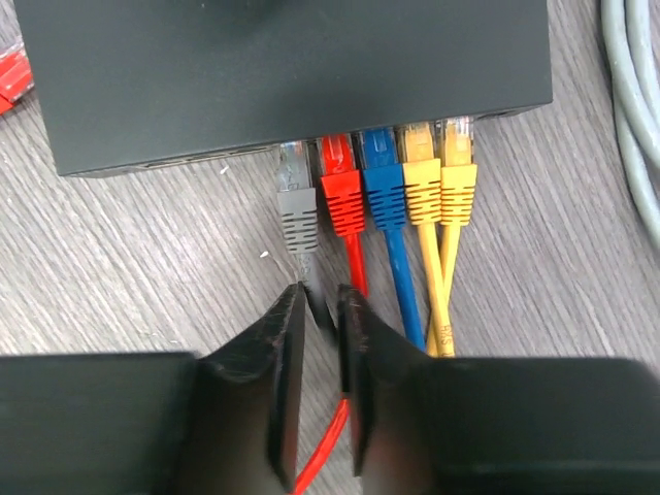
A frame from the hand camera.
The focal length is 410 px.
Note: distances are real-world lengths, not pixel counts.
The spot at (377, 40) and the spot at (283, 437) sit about 112 mm from each other.
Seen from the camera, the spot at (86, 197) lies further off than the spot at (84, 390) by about 115 mm.
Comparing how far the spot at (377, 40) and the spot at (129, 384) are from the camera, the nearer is the spot at (129, 384).
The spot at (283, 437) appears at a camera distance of 84 mm.
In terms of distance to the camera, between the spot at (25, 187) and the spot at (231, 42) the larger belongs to the spot at (25, 187).
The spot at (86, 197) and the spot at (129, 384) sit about 140 mm from each other.
